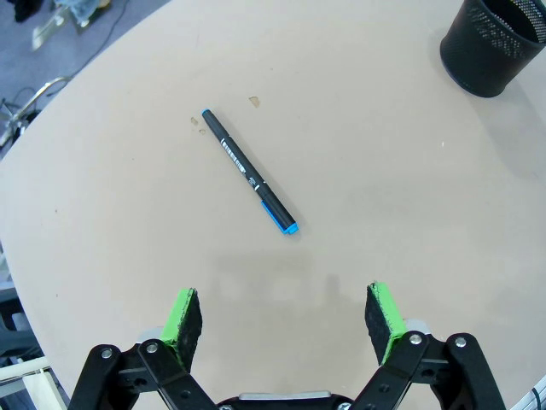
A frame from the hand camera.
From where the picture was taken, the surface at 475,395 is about 6.0 cm away.
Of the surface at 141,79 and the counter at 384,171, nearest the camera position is the counter at 384,171.
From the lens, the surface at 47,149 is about 28.6 cm away.
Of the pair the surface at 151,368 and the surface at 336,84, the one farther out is the surface at 336,84.
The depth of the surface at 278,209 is 23.4 cm.
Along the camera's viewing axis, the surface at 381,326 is 11.3 cm out.
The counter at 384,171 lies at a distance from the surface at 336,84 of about 8.7 cm.
